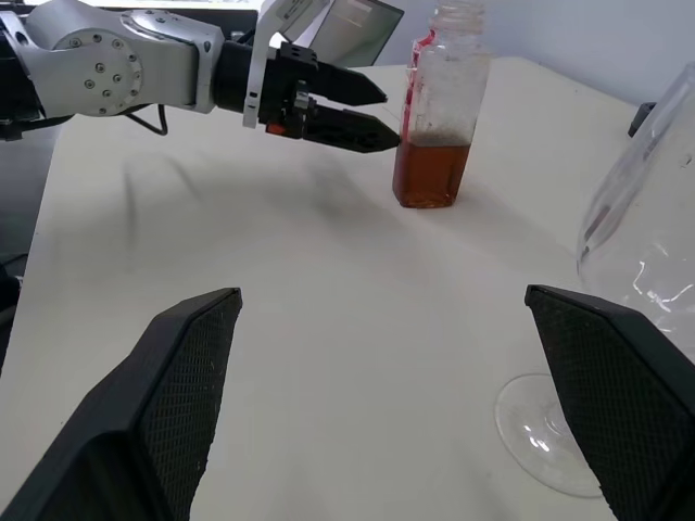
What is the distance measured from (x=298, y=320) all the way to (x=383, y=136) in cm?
16.9

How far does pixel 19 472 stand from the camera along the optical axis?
0.200m

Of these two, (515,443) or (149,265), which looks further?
(149,265)

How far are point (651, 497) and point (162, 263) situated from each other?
1.011 ft

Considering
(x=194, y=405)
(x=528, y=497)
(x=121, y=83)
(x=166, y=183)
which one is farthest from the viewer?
(x=166, y=183)

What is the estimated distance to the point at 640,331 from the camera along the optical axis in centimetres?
7.0

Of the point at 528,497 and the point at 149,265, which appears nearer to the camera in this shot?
the point at 528,497

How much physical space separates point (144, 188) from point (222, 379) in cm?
34.9

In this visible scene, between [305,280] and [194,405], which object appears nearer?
[194,405]

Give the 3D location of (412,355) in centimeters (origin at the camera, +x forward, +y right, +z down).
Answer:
(25.8, 4.2, 5.6)

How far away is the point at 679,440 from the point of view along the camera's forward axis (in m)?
0.061

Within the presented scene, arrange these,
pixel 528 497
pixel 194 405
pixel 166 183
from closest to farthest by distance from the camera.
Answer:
pixel 194 405
pixel 528 497
pixel 166 183

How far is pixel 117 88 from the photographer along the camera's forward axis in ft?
0.955

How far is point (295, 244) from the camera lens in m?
0.335

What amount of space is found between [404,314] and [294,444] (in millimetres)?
112

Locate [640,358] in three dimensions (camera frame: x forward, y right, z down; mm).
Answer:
(65, 46, 15)

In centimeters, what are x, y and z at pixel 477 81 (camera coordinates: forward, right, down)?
(32.3, 10.2, -13.7)

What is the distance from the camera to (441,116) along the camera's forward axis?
13.19 inches

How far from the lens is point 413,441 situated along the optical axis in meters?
0.217

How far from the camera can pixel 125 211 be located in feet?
1.178

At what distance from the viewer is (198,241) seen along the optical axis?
332mm

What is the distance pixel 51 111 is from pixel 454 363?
30.7cm

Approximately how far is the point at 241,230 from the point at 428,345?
17.4cm
